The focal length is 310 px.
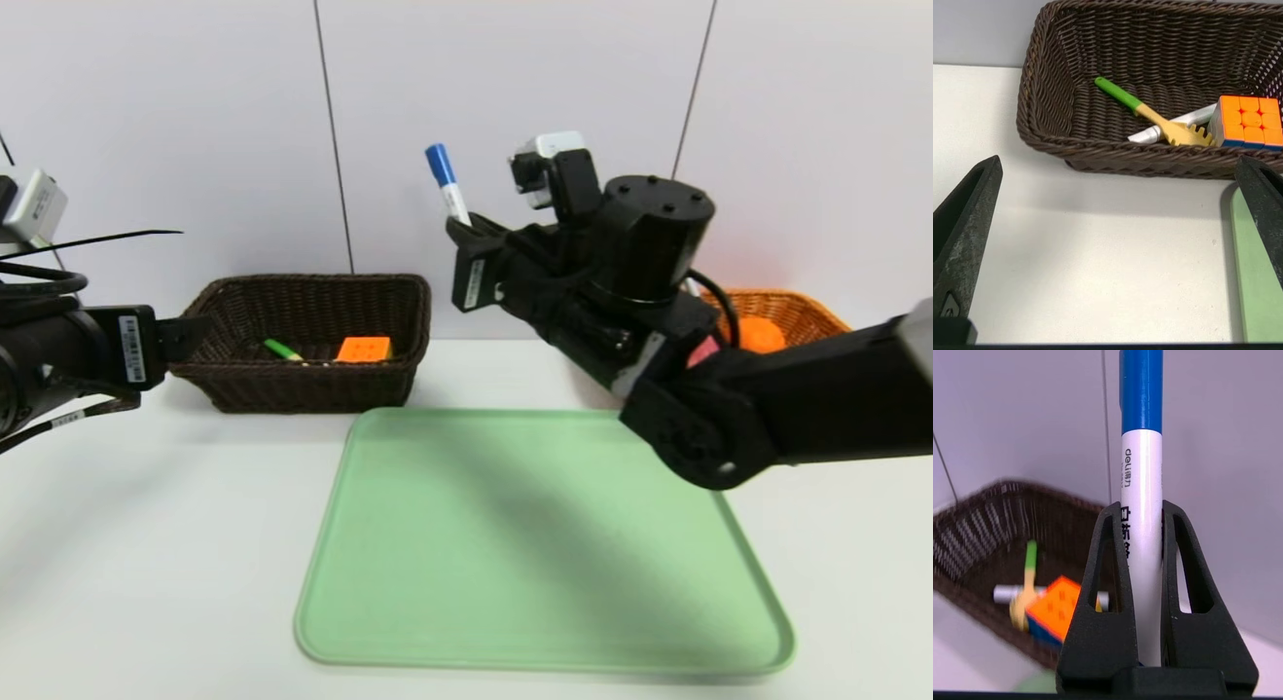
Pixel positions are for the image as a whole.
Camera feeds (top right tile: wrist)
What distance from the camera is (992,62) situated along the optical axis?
1.448 ft

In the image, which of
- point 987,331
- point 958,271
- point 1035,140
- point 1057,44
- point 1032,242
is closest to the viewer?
point 958,271

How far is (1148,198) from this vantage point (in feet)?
1.143

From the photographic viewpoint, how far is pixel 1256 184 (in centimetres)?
11.0

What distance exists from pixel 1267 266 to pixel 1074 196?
0.207m

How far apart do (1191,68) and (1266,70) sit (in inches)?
3.51

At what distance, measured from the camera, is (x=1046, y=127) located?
30.3 cm

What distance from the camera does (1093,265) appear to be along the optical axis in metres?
0.314

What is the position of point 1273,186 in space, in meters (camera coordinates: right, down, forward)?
(0.054, 0.004, 0.106)

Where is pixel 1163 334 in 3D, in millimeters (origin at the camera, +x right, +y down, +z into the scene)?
(50, 144, 286)

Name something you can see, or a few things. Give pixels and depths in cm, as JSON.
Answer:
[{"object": "puzzle cube", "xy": [1247, 121], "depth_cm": 31.3}]

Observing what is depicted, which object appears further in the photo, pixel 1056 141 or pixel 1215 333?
pixel 1215 333

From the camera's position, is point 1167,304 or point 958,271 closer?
point 958,271

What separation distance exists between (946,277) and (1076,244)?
0.257 m

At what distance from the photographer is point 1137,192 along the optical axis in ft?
1.154

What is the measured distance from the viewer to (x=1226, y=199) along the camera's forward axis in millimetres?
348

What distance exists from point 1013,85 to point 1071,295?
290 millimetres

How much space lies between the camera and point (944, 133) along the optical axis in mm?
390
